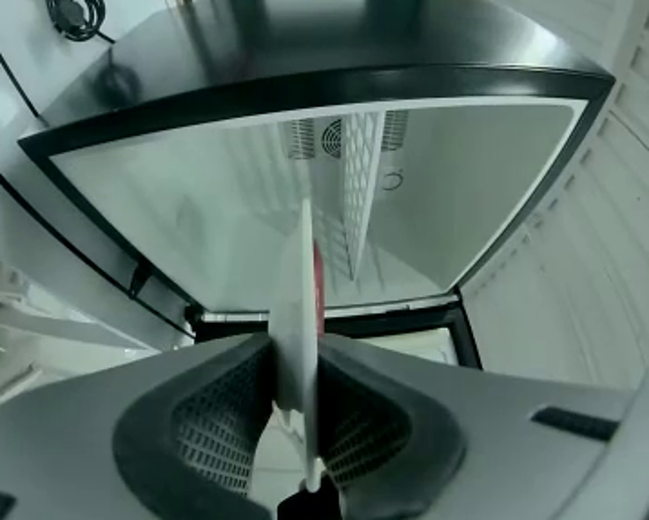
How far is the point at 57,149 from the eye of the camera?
130 mm

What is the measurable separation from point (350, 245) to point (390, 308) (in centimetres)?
12.4

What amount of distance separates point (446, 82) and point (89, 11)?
0.356 metres

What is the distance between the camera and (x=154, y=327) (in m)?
0.382

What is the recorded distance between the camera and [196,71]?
0.133m

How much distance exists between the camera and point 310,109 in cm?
14.0

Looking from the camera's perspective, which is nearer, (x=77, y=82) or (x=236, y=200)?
(x=77, y=82)

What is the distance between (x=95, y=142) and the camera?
5.21 inches

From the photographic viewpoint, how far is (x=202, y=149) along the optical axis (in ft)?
1.265

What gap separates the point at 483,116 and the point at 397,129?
161 mm

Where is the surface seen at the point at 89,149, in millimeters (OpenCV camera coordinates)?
(-161, -69, 136)

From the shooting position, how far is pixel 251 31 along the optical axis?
0.533 feet

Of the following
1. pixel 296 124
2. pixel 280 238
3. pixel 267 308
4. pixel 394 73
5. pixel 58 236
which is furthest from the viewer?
pixel 280 238

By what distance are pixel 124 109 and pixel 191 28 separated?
6.04 inches

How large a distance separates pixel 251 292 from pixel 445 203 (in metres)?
0.347

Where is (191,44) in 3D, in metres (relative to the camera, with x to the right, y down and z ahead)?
(-0.106, -0.172, 0.160)

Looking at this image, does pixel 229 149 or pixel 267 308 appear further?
pixel 267 308

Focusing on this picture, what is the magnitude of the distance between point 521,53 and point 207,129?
0.215 m

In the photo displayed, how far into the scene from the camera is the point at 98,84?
14.3cm

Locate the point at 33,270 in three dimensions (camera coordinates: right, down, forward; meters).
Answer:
(-0.264, 0.027, 0.176)

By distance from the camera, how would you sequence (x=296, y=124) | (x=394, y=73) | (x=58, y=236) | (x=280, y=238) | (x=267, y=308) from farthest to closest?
1. (x=280, y=238)
2. (x=267, y=308)
3. (x=296, y=124)
4. (x=58, y=236)
5. (x=394, y=73)

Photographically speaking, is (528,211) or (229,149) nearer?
(528,211)

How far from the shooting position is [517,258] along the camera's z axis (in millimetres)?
2436
